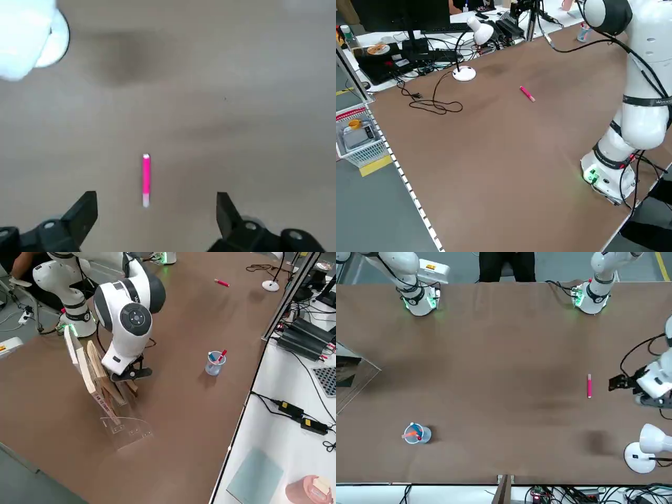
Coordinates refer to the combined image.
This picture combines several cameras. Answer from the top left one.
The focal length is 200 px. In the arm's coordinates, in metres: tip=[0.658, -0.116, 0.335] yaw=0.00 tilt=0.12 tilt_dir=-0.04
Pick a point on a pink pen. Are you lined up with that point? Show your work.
Pink pen: at (146, 179)
Where the gripper would land: (151, 132)
Gap right in the image ≈ -0.015 m
Gap up in the image ≈ -0.115 m
Image right, in the arm's axes = (cos(yaw), sin(yaw)) = (cos(0.00), sin(0.00)) = (1.000, 0.000)
Image up, in the arm's axes = (-sin(yaw), cos(yaw)) = (0.000, 1.000)
Move = gap right * image right + gap up * image up = -0.015 * (1.000, 0.000) + (-0.115) * (0.000, 1.000) = (-0.015, -0.115) m
Goal = tip + move = (0.658, -0.116) + (-0.015, -0.115) = (0.643, -0.231) m
Distance to move = sqrt((-0.015)^2 + (-0.115)^2) = 0.116 m
Lined up (within 0.02 m)? 0.116 >= 0.02, so no
